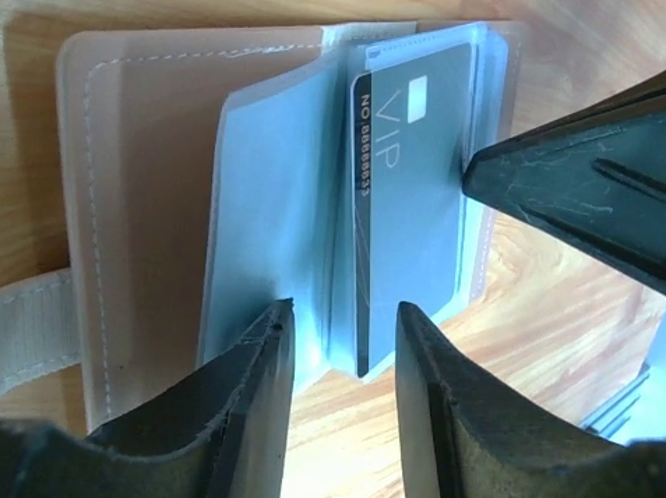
Give the distance from the end effector fingertips to the pale strap at x=18, y=346. I need it in inches. Roughly is fine. Number only.
3
